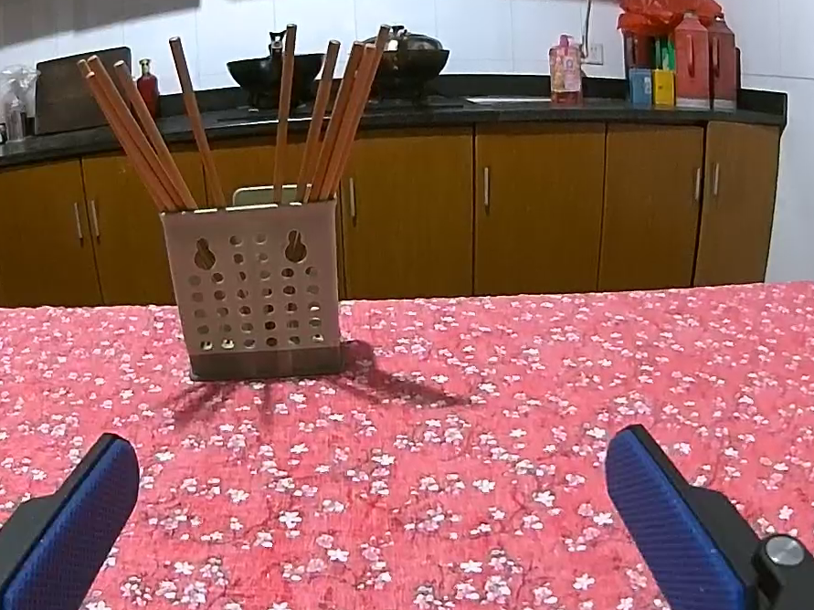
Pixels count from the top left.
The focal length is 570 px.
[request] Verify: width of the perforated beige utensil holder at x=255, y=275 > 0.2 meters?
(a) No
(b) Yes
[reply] a
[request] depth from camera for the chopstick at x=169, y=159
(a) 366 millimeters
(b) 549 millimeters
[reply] a
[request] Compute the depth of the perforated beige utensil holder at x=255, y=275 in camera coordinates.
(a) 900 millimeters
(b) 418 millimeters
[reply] b
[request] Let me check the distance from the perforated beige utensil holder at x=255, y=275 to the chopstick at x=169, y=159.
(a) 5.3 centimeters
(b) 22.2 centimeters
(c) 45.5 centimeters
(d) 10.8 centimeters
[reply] d
